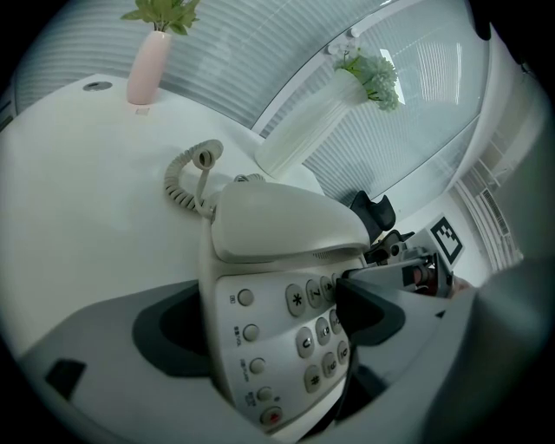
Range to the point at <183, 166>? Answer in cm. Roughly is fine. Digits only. 13
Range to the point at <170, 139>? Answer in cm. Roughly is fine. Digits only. 13
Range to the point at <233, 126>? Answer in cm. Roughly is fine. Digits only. 27
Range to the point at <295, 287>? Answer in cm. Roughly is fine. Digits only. 10
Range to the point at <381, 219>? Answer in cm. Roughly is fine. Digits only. 83
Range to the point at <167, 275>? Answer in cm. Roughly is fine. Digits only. 8
